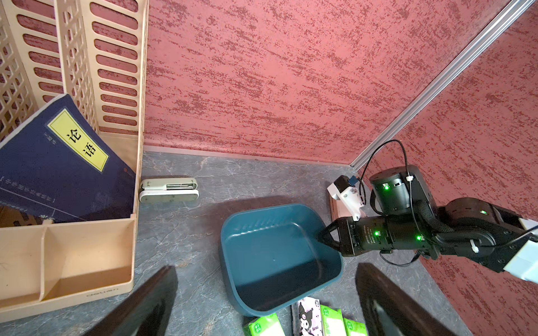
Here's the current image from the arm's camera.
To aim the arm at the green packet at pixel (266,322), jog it 1 mm to the left and 260 mm down.
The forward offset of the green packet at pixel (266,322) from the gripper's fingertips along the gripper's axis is 103 mm.
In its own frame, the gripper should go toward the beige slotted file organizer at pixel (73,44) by 263 mm to the left and 111 mm up.
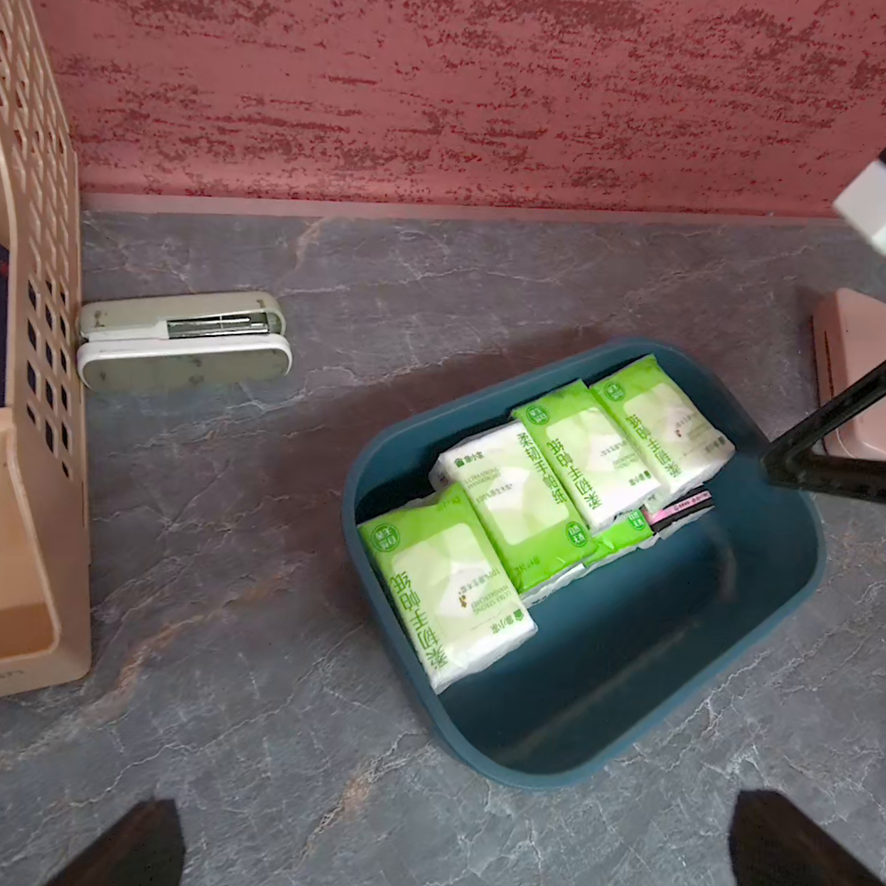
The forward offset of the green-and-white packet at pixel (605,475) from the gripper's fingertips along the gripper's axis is 209 mm.
